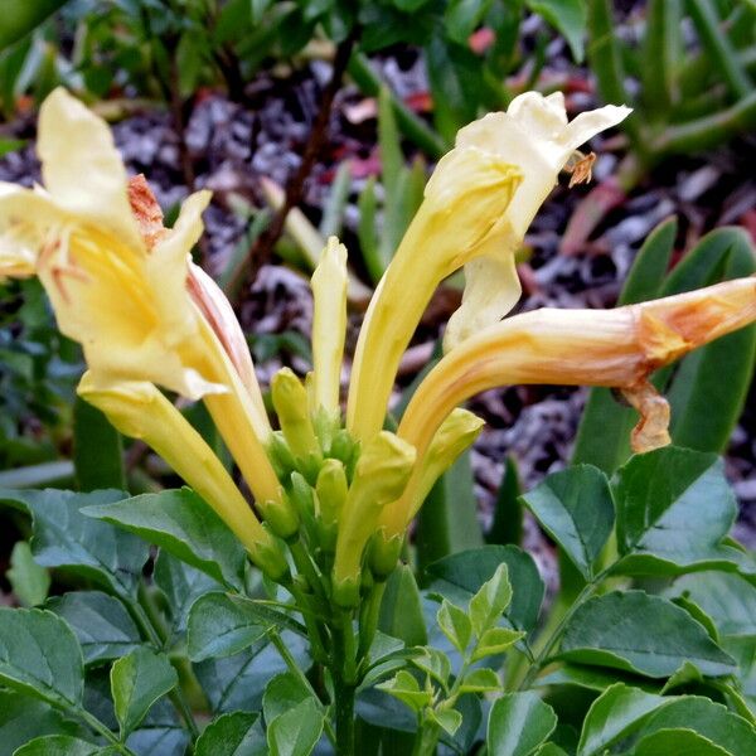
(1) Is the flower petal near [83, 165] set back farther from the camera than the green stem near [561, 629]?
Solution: No.
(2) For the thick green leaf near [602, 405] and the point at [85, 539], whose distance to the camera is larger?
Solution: thick green leaf near [602, 405]
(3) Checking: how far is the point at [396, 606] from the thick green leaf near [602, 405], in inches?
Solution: 4.5
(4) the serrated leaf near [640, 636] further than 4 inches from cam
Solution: Yes.
